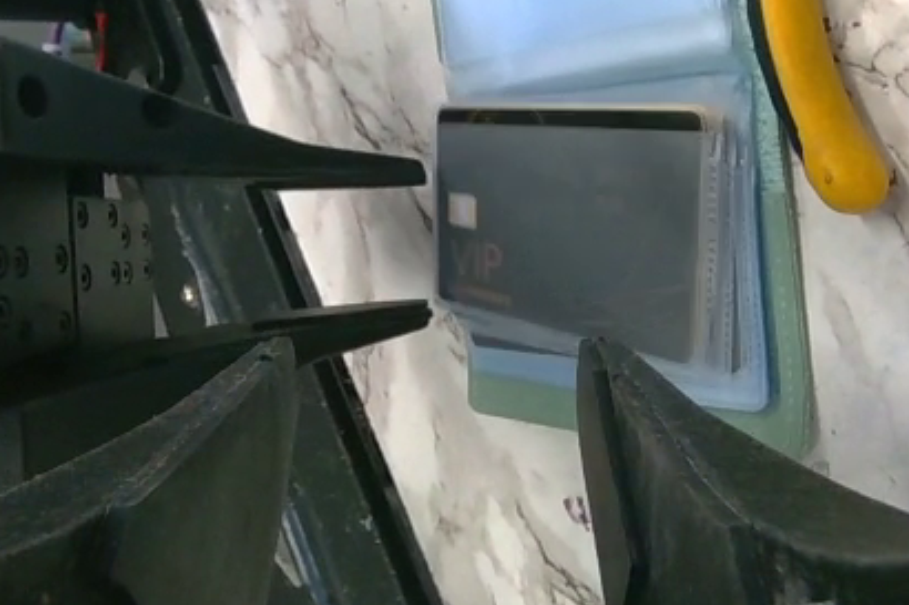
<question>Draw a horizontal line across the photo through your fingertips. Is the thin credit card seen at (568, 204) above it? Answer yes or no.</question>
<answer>yes</answer>
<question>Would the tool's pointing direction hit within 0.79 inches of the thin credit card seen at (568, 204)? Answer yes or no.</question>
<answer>no</answer>
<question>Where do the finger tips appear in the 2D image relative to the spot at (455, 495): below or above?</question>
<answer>above</answer>
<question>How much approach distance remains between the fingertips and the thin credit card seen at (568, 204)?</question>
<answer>0.059 meters</answer>
